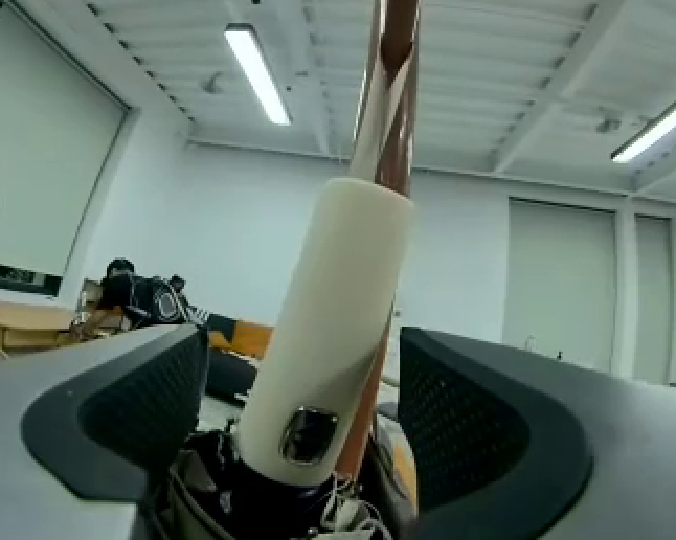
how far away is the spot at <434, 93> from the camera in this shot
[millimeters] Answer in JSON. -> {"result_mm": 2258}
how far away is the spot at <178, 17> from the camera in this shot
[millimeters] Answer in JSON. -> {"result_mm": 1650}
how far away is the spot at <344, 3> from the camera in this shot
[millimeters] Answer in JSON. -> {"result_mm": 1474}
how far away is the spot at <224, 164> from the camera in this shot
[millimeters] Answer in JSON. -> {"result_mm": 3480}
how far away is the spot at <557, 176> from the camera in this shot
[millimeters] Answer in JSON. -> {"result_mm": 3067}
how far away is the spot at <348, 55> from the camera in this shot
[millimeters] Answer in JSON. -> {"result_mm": 1950}
